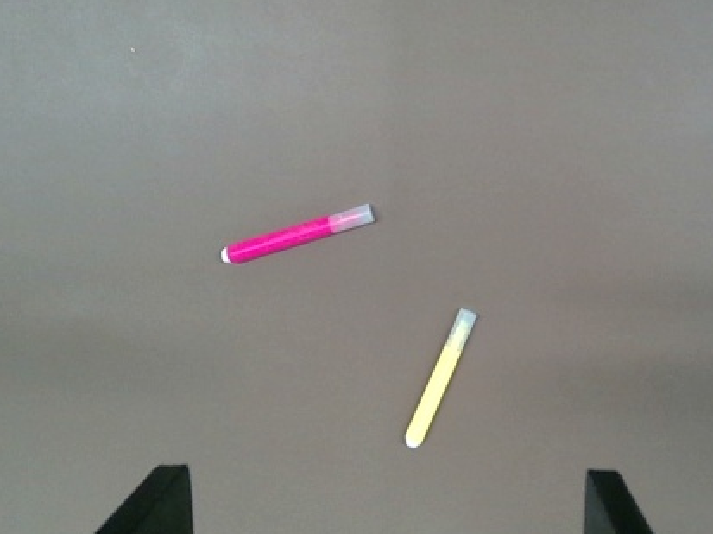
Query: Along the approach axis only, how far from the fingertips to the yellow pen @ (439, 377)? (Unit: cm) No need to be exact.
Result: 41
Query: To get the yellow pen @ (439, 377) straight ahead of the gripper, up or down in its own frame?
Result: down
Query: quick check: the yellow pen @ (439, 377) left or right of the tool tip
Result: right
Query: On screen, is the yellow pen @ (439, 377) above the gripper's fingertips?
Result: yes
